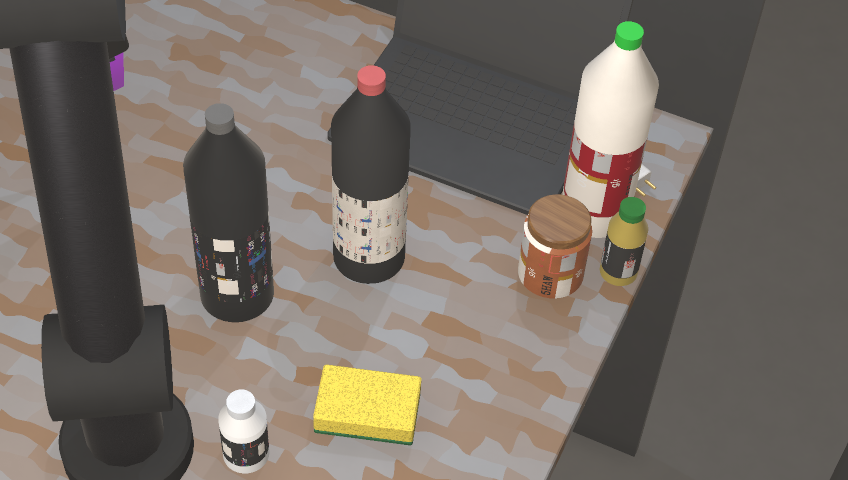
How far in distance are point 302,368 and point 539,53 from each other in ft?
1.806

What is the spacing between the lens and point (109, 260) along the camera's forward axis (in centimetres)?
142.8

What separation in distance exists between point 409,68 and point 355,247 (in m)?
0.360

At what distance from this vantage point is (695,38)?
200.4 cm

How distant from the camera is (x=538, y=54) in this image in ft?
6.586

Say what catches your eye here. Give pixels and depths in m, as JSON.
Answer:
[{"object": "laptop", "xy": [495, 89], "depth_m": 2.028}, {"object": "bottle", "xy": [243, 432], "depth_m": 1.608}]

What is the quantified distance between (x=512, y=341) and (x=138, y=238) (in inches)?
18.74

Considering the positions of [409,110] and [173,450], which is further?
[409,110]

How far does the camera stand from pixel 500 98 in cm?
201.8

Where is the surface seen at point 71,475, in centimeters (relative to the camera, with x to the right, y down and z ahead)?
(-37.7, 25.2, 162.8)

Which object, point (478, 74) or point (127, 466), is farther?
point (478, 74)

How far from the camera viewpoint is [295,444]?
1.693 meters

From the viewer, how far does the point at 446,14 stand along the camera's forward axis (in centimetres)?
203.2

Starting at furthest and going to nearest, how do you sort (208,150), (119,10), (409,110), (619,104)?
(409,110), (619,104), (208,150), (119,10)

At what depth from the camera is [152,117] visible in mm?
1992

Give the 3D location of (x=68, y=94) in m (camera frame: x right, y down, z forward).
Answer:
(-0.307, -0.125, 1.313)

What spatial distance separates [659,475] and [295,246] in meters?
1.153

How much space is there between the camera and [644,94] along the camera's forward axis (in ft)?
5.616
